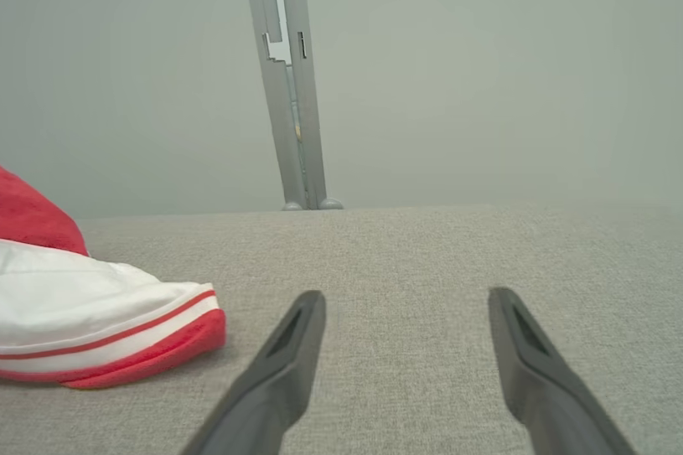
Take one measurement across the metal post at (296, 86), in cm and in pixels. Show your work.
Physical size ≈ 7.9 cm
Edges: (264, 92), (315, 84)
Apparent size = √((315 - 264)² + (92 - 84)²) = 52 px
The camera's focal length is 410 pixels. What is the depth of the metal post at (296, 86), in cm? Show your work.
Depth = focal length × physical size / apparent size = 410 × 7.9 / 52 = 62.3 cm
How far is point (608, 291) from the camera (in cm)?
29.5
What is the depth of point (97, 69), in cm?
60.2
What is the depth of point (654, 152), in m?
0.735
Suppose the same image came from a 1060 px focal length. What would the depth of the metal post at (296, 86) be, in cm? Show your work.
Depth = focal length × physical size / apparent size = 1060 × 7.9 / 52 = 161.0 cm
